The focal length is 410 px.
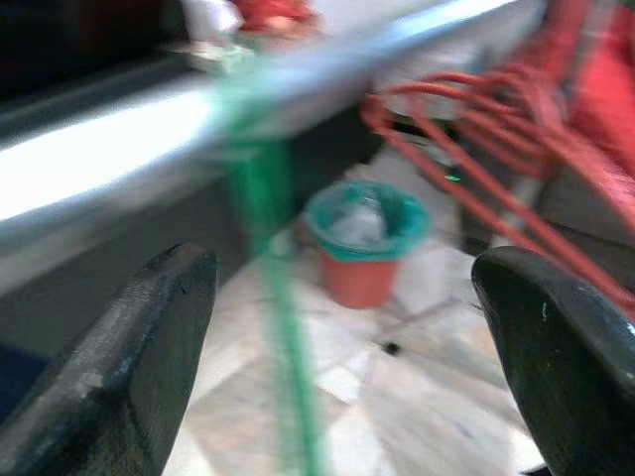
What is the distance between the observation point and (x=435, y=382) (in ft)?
3.080

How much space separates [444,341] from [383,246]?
32.3 cm

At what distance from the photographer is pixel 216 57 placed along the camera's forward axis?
905 mm

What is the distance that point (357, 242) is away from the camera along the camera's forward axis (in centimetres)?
100.4

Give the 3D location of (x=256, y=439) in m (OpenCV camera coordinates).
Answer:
(-0.138, 0.424, 0.850)

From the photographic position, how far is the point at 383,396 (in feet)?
3.005

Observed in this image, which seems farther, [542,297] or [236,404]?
[236,404]

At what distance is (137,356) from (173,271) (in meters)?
0.021

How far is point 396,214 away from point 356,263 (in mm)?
187

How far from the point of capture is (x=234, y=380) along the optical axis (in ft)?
3.109

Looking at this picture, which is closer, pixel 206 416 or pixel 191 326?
pixel 191 326

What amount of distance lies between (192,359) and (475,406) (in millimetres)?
955

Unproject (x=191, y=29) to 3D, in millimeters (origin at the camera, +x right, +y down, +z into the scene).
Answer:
(-304, -490, 938)

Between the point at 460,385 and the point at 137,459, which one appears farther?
the point at 460,385

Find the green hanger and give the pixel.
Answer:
(273, 227)

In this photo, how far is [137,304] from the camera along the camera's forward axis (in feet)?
0.218

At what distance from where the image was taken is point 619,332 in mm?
61

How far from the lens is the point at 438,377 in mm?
947
